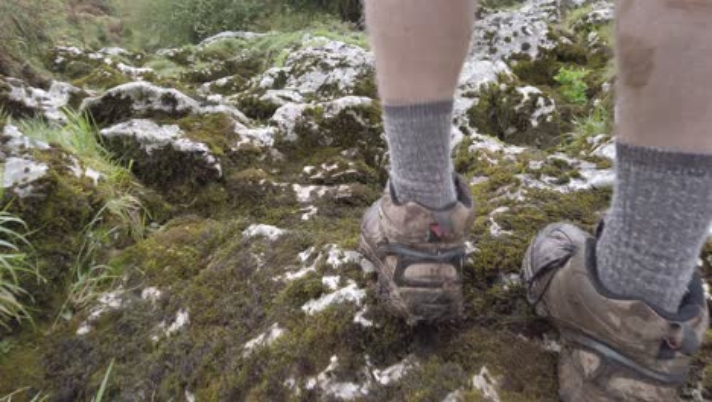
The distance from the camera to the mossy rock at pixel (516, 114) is 1478 mm.
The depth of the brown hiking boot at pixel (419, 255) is 631 mm.
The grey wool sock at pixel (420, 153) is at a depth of 613 mm.
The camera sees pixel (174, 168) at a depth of 1070 mm.
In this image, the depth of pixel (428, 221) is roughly 624 mm.
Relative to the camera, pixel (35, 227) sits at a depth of 811 mm.
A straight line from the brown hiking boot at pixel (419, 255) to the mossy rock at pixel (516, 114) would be 953 mm long.
